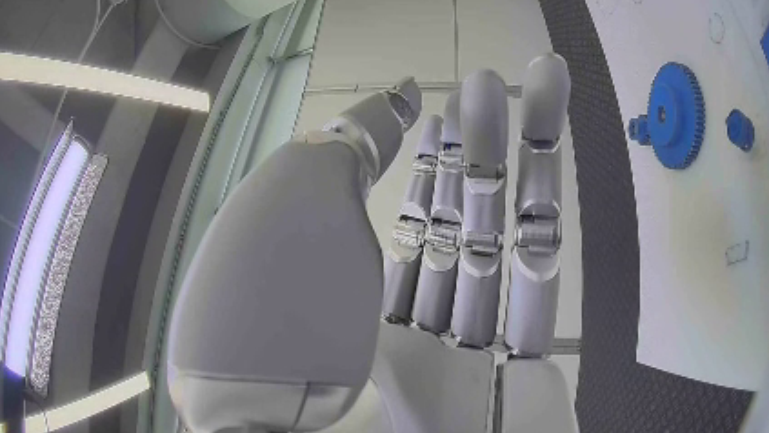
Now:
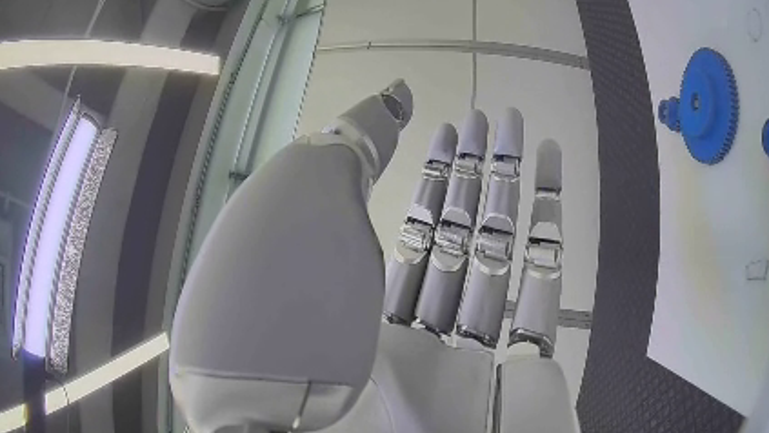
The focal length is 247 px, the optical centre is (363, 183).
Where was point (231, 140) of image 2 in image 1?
[219, 178]
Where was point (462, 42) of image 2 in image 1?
[445, 84]
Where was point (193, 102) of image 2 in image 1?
[182, 137]
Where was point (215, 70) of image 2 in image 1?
[205, 106]
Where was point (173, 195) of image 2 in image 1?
[159, 229]
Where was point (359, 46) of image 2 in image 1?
[346, 88]
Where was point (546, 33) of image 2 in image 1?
[525, 71]
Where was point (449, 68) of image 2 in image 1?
[433, 108]
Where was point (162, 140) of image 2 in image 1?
[150, 173]
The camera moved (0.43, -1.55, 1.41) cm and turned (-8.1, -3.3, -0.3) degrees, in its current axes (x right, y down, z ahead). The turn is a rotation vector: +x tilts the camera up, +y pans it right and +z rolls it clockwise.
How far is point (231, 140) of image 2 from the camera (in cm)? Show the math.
In image 1: (219, 178)
Lens distortion: too large to triangulate
Depth ≈ 158.2 cm
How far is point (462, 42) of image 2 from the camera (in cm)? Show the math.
In image 1: (445, 84)
Lens distortion: too large to triangulate
Depth ≈ 93.5 cm
